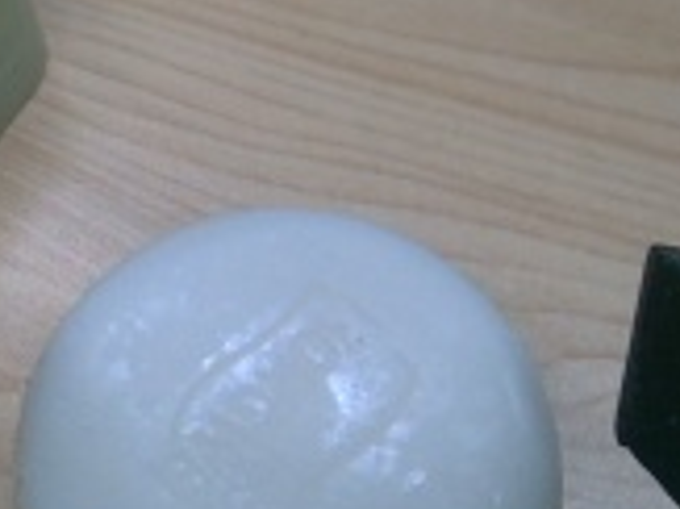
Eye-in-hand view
**So how far away from us is the spot at pixel <352, 486> in this picture?
[A] 3.5 centimeters
[B] 5.9 centimeters
[C] 10.1 centimeters
[D] 17.2 centimeters**
[C] 10.1 centimeters

**Estimate the true distance between the spot at pixel <352, 486> and the spot at pixel <77, 164>.
[A] 14.9 centimeters
[B] 24.8 centimeters
[C] 9.0 centimeters
[D] 5.4 centimeters**
[C] 9.0 centimeters

**How far does the spot at pixel <486, 6> sit from the spot at pixel <114, 106>?
[A] 34.3 centimeters
[B] 16.4 centimeters
[C] 7.9 centimeters
[D] 71.7 centimeters**
[C] 7.9 centimeters

**What's the z-distance of the spot at pixel <106, 35> from the camera?
[A] 17.9 centimeters
[B] 9.8 centimeters
[C] 32.6 centimeters**
[A] 17.9 centimeters

**Taking the spot at pixel <164, 410> as the closer one, how much farther is the spot at pixel <114, 106>?
[A] 13.7 centimeters
[B] 3.4 centimeters
[C] 6.8 centimeters
[D] 1.7 centimeters**
[C] 6.8 centimeters

**Find the depth of the spot at pixel <77, 164>.
[A] 8.9 centimeters
[B] 16.2 centimeters
[C] 4.9 centimeters**
[B] 16.2 centimeters

**Quick one: the spot at pixel <486, 6> or the spot at pixel <231, 248>, which is farther out from the camera?
[A] the spot at pixel <486, 6>
[B] the spot at pixel <231, 248>**
[A] the spot at pixel <486, 6>

